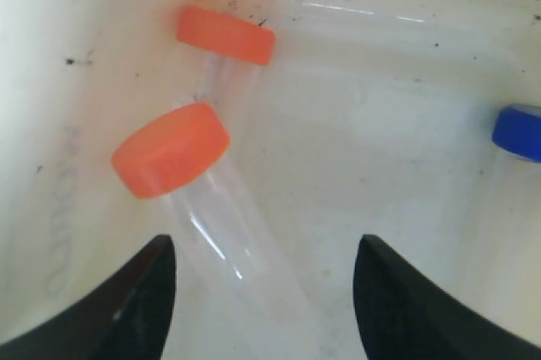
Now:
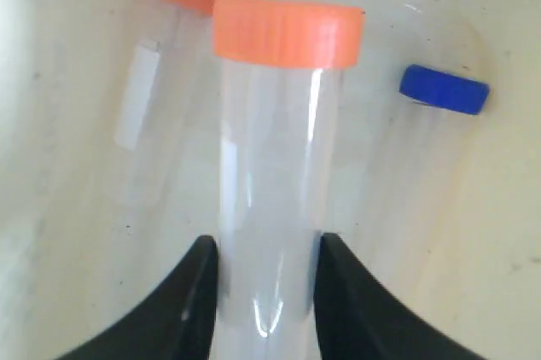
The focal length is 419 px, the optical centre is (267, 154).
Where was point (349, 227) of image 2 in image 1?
hidden
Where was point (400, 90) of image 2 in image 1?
[493, 139]
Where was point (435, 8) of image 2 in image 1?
[532, 32]
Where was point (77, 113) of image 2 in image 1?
[104, 193]
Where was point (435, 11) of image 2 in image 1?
[532, 37]
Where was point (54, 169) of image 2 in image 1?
[80, 260]
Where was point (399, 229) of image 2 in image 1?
[498, 305]
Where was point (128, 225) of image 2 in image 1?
hidden
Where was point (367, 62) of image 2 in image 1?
[445, 104]
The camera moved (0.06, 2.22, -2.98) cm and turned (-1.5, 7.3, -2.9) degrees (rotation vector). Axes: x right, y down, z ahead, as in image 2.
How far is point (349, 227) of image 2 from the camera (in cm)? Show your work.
Same point in image 1: hidden, so can't triangulate
Estimated depth ≈ 21.3 cm
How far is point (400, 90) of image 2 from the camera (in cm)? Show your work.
Same point in image 1: (493, 139)
Lens distortion: small
Without the rotation = (493, 139) rotated by (1.5, -7.3, 2.9) degrees = (429, 139)
Parallax in y = 139 − 90 = 49 px
Pixels from centre = 139 − 154 = -15 px
Depth = (focal length × move down − pixels from centre × move ahead) ÷ parallax = (419 × 2.22 − (-15) × (-2.98)) ÷ 49 = (930.18 − 44.7) ÷ 49 = 885.48 ÷ 49 = 18.1 cm
